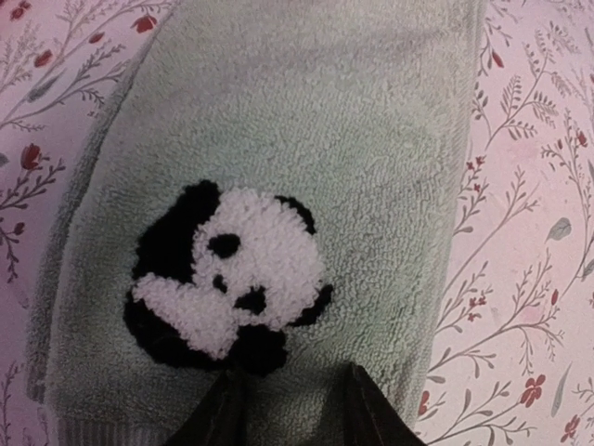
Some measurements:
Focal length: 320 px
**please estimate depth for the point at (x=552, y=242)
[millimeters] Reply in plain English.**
Seen from the camera, the point at (x=552, y=242) lies at a depth of 123 mm.

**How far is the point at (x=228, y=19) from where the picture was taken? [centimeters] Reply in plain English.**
The z-distance from the camera to the point at (x=228, y=19) is 10.3 cm.

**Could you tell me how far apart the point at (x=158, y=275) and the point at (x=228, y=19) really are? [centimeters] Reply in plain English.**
Measured in 3D, the distance from the point at (x=158, y=275) to the point at (x=228, y=19) is 9.5 cm.

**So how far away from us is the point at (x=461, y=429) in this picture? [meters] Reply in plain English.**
Measured from the camera, the point at (x=461, y=429) is 0.104 m away.

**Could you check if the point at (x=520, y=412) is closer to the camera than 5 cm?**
Nope

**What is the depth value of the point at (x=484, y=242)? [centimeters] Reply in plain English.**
The camera is separated from the point at (x=484, y=242) by 11.7 cm.

